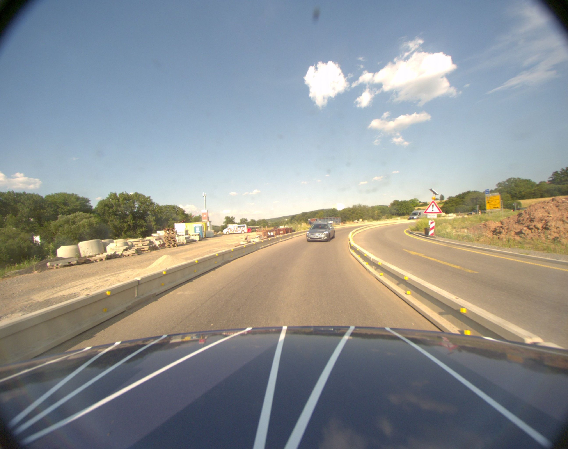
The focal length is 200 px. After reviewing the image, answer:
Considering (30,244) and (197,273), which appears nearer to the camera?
(197,273)

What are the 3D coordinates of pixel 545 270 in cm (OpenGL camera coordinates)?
(767, -130, -587)

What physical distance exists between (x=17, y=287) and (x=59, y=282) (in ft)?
3.69

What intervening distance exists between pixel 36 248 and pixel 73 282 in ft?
315

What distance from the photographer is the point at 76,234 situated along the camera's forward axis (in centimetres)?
7930

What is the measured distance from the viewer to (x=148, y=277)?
590 cm

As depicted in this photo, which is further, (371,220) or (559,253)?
(371,220)

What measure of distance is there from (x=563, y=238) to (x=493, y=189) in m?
37.3

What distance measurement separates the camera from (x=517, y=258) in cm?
727

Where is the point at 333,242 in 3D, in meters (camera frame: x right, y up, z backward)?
(3.70, -1.21, -15.13)

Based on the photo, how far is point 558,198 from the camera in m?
16.6

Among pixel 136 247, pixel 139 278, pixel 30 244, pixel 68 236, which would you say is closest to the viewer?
pixel 139 278

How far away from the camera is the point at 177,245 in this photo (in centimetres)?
1918

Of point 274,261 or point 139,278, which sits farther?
point 274,261

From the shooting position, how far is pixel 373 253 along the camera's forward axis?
392 inches

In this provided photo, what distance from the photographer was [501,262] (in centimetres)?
710

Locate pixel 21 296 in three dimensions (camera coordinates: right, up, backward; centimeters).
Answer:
(-809, -214, -612)

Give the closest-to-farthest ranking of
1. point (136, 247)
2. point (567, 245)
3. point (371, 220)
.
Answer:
point (567, 245), point (136, 247), point (371, 220)

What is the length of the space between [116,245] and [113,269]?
6.90m

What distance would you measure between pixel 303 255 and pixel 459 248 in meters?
8.01

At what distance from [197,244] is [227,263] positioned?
15.1 metres

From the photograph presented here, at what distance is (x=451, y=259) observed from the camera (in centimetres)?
787

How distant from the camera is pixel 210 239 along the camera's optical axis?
28300mm
